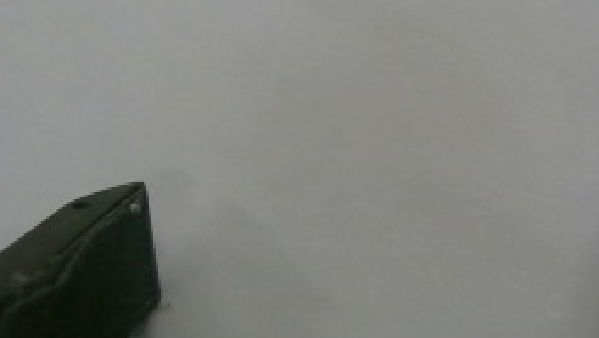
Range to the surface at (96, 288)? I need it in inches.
2.9in.
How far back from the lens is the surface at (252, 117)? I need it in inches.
5.0in.
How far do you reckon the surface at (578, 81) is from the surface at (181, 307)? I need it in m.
0.104m.
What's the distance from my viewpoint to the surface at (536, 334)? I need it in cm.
10.2cm.
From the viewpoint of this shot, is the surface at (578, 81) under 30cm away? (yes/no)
Yes.
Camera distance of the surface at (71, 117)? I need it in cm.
13.3cm.
